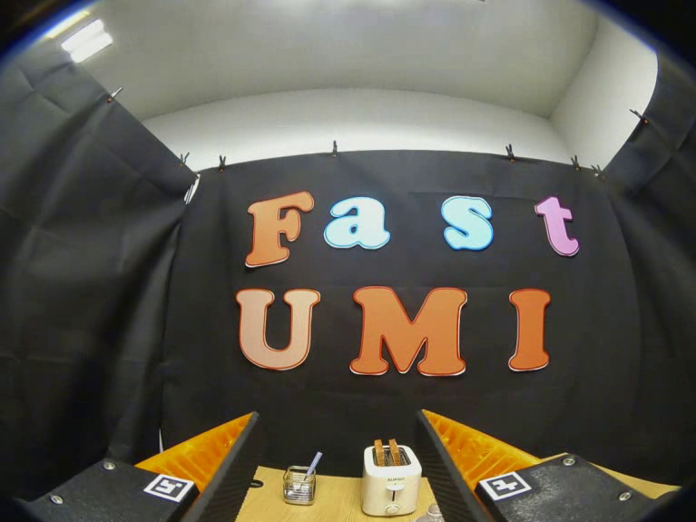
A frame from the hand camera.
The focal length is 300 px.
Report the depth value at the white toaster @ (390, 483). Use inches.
16.3 in.
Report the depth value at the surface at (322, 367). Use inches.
31.7 in.
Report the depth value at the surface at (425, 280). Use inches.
34.8 in.
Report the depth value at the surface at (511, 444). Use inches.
24.9 in.
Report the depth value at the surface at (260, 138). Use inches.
71.0 in.
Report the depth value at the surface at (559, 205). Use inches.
39.1 in.
